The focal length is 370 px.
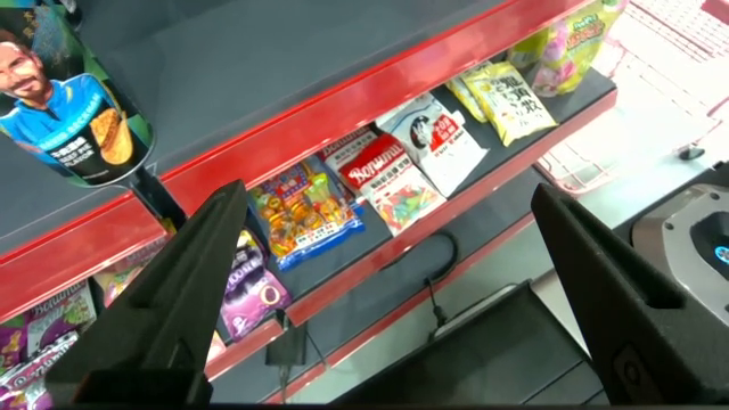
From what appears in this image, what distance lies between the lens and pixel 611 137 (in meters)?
1.389

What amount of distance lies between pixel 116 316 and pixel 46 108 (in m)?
0.178

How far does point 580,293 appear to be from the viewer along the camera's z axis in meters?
0.100

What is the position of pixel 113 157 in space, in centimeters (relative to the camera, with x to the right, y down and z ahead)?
(-15.7, -3.3, 23.2)

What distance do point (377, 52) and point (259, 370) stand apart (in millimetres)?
847

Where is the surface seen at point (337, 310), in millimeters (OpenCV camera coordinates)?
(-76, 294, 1085)

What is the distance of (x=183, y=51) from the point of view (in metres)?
0.307

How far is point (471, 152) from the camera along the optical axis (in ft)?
2.421

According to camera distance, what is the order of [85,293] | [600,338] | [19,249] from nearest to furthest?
1. [600,338]
2. [19,249]
3. [85,293]

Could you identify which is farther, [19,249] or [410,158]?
[410,158]

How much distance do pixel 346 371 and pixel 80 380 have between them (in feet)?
3.652

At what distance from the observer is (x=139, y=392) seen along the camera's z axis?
0.063 metres

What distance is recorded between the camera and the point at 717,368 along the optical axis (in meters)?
0.066

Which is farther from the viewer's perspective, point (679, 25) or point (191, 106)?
point (679, 25)

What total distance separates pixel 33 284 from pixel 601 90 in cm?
104.6

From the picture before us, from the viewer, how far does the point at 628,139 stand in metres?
1.412

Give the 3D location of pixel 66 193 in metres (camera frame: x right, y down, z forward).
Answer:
(-0.199, -0.011, 0.247)

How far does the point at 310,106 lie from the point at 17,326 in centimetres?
70.3

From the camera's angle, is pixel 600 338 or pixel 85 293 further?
pixel 85 293

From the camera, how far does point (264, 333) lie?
0.628 meters

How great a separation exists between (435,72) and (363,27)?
7.1 centimetres

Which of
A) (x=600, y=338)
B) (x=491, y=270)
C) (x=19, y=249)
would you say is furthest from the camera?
(x=491, y=270)

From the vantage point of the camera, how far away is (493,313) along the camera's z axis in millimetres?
267
